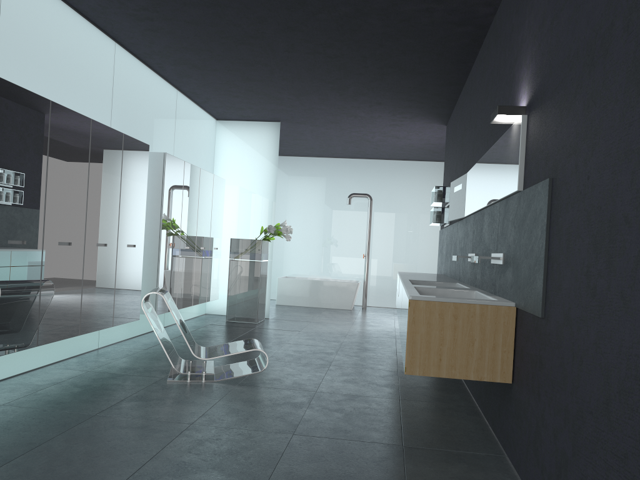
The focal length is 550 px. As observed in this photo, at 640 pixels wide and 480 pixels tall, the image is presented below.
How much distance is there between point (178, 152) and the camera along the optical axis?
896cm

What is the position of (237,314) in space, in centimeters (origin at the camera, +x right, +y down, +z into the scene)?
(-148, 112, 988)

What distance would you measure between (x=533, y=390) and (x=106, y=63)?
593 cm

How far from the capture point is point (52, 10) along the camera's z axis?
555cm

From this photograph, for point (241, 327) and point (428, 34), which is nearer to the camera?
point (428, 34)

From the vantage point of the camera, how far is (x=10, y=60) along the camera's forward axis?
5.00m

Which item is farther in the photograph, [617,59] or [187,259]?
[187,259]

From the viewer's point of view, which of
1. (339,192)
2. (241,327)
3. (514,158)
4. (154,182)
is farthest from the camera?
(339,192)

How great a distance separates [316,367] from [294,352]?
87 cm

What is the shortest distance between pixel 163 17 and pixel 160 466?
472cm

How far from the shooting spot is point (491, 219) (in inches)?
194

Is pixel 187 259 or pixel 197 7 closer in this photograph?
pixel 197 7

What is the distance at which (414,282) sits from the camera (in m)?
6.50

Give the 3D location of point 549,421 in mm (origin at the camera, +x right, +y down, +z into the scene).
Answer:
(1226, 907, 2967)

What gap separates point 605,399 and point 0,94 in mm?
4588

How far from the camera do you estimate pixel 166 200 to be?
25.0 feet

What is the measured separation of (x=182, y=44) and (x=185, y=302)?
3794mm

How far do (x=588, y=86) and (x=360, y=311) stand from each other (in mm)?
10470

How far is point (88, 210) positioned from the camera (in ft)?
18.6

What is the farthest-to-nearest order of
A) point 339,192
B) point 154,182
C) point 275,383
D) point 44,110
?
point 339,192 → point 154,182 → point 275,383 → point 44,110

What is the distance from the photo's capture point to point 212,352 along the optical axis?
5763mm

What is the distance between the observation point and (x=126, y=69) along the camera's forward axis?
711 cm

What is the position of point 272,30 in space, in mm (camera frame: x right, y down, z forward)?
(-533, -2473, 6178)
